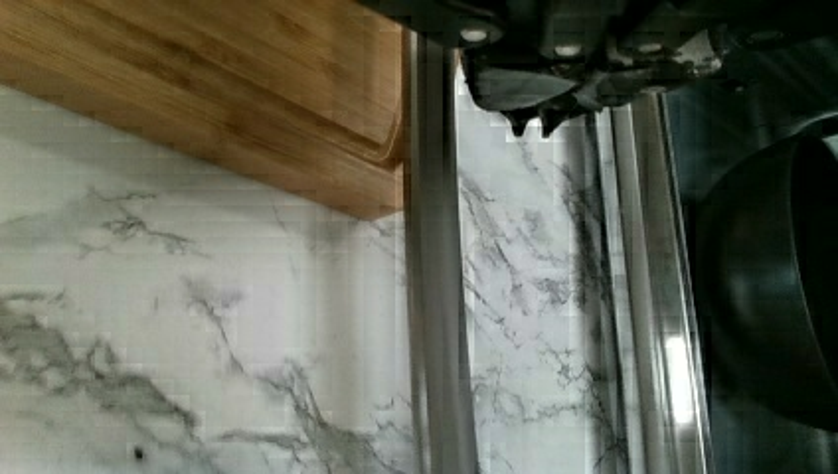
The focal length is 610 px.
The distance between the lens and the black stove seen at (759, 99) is 46 cm.
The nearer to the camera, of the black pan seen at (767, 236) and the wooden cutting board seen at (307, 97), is the wooden cutting board.
